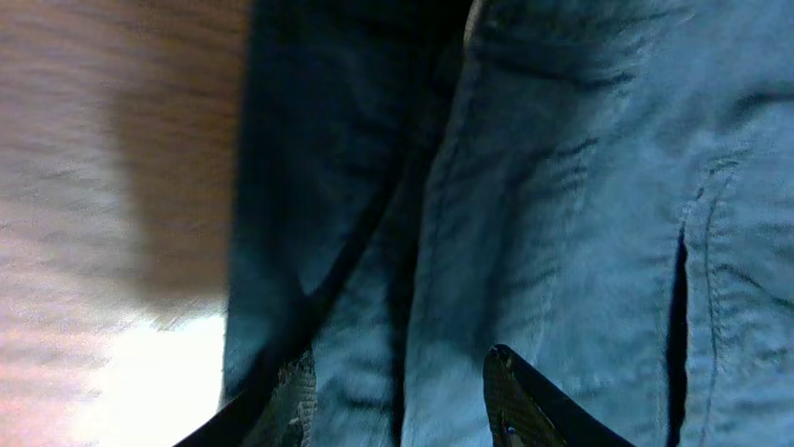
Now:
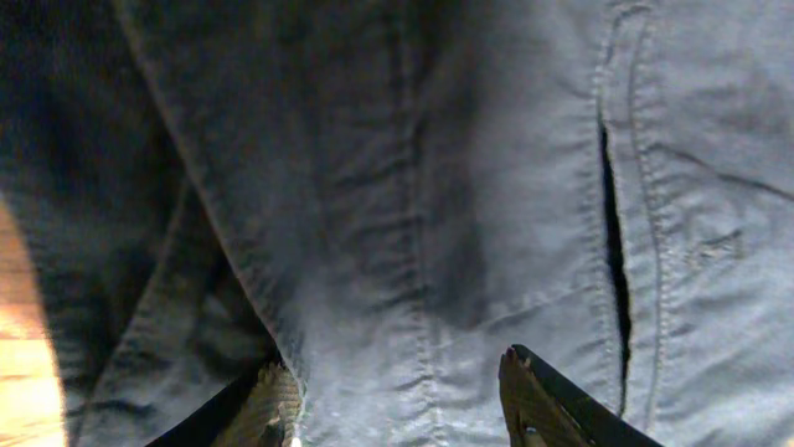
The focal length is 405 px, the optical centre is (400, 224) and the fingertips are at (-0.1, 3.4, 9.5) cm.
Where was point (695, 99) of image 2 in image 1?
[758, 232]
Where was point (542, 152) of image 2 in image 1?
[635, 261]
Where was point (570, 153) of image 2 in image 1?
[654, 263]
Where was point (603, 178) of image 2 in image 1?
[674, 285]
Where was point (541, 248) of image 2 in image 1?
[616, 337]
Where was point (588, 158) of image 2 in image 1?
[666, 268]
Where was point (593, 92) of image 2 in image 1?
[680, 219]
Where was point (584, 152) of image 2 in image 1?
[665, 263]
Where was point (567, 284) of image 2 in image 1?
[632, 371]
